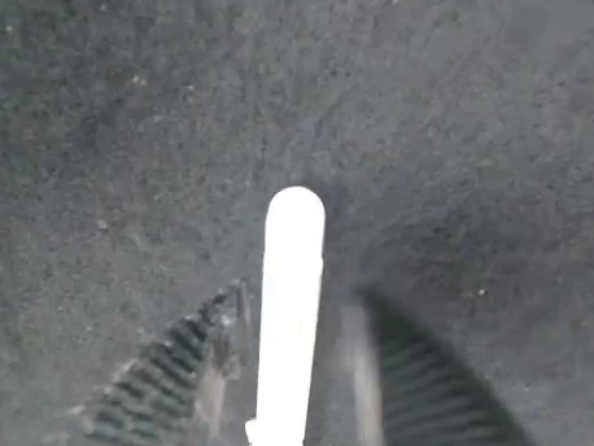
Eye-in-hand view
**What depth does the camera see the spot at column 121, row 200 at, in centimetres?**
13.4

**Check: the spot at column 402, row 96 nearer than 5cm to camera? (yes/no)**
No

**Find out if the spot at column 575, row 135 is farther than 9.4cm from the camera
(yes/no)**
Yes

